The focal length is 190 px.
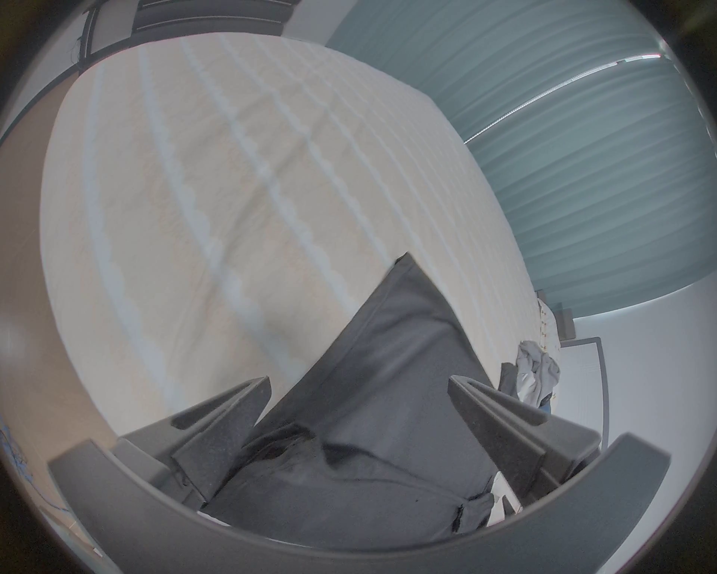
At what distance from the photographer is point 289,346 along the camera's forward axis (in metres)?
0.143

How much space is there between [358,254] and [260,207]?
105 millimetres

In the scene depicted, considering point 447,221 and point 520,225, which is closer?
point 447,221

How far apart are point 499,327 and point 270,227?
1.716 feet

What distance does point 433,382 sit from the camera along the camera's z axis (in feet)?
0.721

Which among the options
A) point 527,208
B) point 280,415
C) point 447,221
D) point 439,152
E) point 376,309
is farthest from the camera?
point 527,208

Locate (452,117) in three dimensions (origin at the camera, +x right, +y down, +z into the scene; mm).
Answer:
(663, -1169, 986)

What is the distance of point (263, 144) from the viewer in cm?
16.2

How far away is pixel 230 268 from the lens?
129mm

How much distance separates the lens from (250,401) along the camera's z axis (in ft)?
0.241

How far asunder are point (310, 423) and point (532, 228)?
67.66 inches

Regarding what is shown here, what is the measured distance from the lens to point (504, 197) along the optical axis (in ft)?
3.633

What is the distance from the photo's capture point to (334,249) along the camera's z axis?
186 mm

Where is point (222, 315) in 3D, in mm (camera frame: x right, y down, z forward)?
(-95, 20, 120)

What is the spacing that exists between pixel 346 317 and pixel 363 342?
2.9 centimetres

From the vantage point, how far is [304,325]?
0.154 metres

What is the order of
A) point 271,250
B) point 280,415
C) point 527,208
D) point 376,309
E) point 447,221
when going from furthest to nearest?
point 527,208
point 447,221
point 376,309
point 271,250
point 280,415

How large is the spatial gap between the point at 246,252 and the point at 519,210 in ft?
5.427

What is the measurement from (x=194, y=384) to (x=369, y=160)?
12.72 inches

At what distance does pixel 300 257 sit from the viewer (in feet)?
0.538

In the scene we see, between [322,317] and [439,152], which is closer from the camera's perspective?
[322,317]

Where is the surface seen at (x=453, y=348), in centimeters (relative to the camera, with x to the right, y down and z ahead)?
(13.9, 8.9, 25.7)

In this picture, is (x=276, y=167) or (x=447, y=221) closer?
(x=276, y=167)
